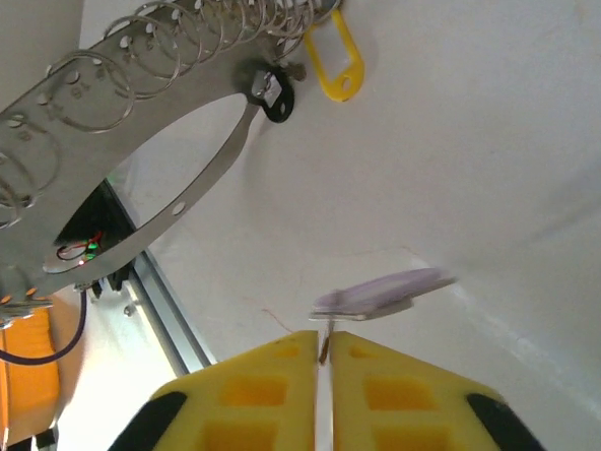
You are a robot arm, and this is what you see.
Prompt: Which horizontal and vertical shift centers the end effector on the yellow-tagged key near (x=336, y=59), in millimeters?
Response: 5 millimetres to the right and 51 millimetres up in the gripper's frame.

Prompt: How far should the end effector advance along its axis to be level with the yellow-tagged key near (x=336, y=59), in millimeters?
Response: Approx. 119 millimetres.

